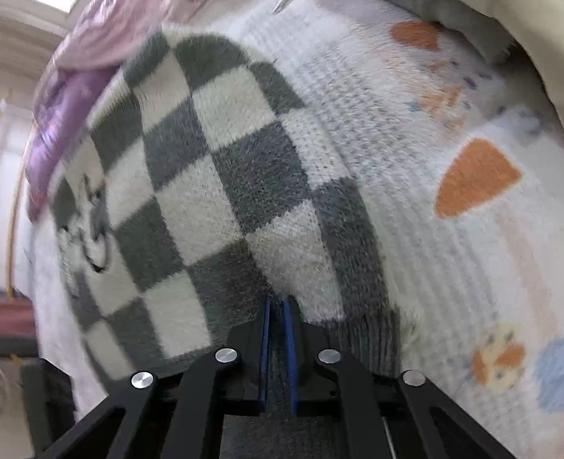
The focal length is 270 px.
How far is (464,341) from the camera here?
0.342 ft

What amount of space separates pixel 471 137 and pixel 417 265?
0.256 feet

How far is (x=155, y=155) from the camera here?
0.461 ft

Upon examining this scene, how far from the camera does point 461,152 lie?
0.119m

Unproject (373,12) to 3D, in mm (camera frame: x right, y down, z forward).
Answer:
(73, -171, 154)

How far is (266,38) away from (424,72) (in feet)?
0.487

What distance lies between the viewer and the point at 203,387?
0.197 feet

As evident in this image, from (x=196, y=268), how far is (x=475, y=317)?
0.466 feet

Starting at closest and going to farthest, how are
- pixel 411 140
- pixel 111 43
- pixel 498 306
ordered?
pixel 498 306 < pixel 411 140 < pixel 111 43

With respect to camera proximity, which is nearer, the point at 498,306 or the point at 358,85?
the point at 498,306

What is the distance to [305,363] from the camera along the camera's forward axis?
7.4cm

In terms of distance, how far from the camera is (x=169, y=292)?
0.134 meters

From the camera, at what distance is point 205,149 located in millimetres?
128

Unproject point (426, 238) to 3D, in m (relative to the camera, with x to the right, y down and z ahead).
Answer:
(0.073, 0.004, 0.124)

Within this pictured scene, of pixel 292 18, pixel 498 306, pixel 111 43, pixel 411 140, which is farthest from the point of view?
pixel 111 43

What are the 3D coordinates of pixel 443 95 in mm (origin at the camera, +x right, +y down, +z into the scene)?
(96, -79, 125)

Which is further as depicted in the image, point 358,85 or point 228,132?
point 358,85

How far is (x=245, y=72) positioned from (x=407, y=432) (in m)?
0.162

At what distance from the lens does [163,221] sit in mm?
136

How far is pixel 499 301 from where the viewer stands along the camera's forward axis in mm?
99

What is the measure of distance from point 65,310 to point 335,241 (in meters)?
0.527

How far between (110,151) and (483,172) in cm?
23.4

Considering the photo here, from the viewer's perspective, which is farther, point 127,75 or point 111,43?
point 111,43
